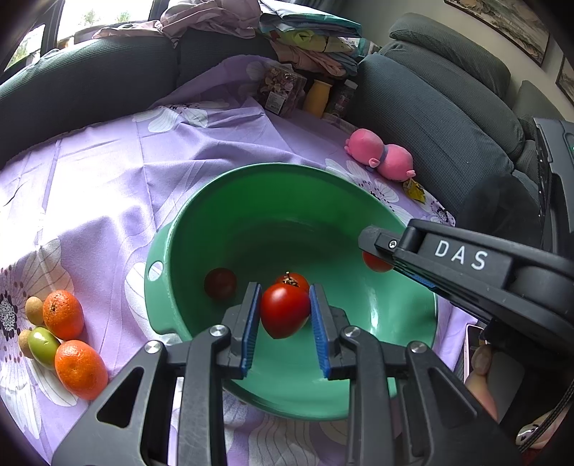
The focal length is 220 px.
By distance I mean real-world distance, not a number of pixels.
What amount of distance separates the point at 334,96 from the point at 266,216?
56.3cm

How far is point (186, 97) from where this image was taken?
0.399 metres

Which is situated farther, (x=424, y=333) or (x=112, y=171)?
(x=112, y=171)

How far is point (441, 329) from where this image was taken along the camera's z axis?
0.863ft

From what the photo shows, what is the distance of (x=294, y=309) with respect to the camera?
0.355ft

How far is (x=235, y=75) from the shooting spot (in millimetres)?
420

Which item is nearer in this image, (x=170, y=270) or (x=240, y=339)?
(x=240, y=339)

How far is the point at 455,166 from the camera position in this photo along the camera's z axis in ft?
1.515

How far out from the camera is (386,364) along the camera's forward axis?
0.206ft

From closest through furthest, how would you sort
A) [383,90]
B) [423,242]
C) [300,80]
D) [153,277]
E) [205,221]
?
1. [423,242]
2. [153,277]
3. [205,221]
4. [300,80]
5. [383,90]

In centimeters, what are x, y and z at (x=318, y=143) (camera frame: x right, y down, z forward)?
(6.9, -20.3, 45.8)

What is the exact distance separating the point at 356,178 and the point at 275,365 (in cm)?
34.8

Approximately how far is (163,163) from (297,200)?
179mm

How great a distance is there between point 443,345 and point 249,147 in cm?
43.7

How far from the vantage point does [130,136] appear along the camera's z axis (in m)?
0.279

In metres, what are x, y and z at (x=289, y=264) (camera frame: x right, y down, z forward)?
(0.002, 0.031, 0.225)

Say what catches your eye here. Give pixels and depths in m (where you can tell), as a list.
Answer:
- green fruit (44, 342)
- yellow bottle (318, 95): 0.565 m
- red tomato (283, 315): 0.107 m
- jar (342, 99): 0.569 m
- green bowl (187, 229): 0.137 m
- pink plush toy (380, 158): 0.459 m

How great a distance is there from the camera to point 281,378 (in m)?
0.144
